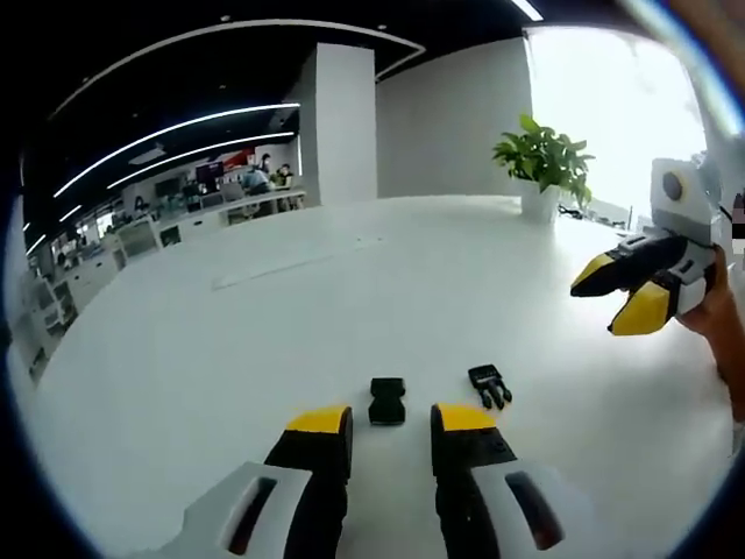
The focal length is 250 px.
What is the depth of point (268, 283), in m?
0.269
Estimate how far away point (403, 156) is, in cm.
290.3
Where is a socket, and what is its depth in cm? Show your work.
Location: (388, 400)
Endpoints: (371, 401), (402, 401)
Span in the image = 402 − 371 = 31 px
Real span ≈ 1.6 cm
Distance from the camera = focal length × real span ÷ span in the image = 250 × 1.6 ÷ 31 = 12.9 cm
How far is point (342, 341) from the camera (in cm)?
17.7
